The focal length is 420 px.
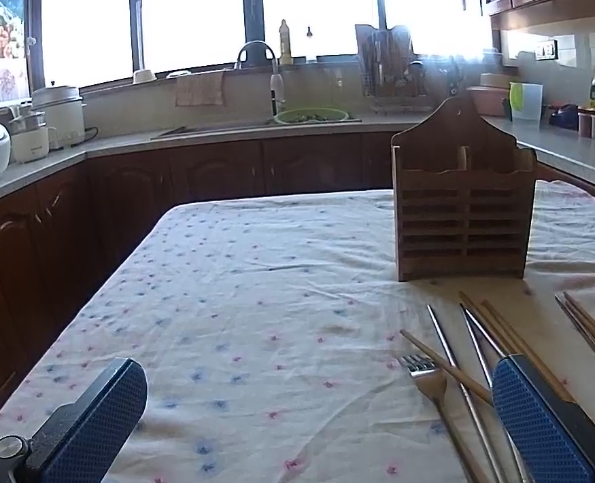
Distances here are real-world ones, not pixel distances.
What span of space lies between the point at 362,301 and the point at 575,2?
1.329m

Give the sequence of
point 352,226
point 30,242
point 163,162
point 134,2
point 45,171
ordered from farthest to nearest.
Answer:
point 134,2
point 163,162
point 45,171
point 30,242
point 352,226

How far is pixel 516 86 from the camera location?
124.3 centimetres

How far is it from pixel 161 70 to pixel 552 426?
2.365 meters

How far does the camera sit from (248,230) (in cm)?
61.0

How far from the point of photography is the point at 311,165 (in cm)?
149.4

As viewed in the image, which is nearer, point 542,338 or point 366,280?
point 542,338

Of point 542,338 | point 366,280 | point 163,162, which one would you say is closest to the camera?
point 542,338

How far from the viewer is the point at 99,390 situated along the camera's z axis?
0.280 feet

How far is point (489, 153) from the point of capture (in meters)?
0.419

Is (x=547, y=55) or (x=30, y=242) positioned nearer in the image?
(x=30, y=242)

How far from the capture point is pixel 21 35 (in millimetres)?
1809

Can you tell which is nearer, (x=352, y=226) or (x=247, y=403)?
(x=247, y=403)

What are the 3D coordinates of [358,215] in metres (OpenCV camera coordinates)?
(0.092, -0.039, 0.629)

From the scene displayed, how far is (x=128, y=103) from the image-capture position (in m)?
1.952

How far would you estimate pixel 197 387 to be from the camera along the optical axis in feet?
0.948

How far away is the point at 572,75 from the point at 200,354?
175.5cm

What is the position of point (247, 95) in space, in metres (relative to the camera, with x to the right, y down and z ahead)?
(-0.244, -0.694, 1.908)

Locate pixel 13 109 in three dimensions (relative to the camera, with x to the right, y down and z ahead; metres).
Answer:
(-1.355, -0.617, 1.588)

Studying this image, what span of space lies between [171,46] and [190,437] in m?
2.227

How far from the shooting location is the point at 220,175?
4.959 ft

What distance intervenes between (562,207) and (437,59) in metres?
1.358

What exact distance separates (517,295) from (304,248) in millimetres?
263
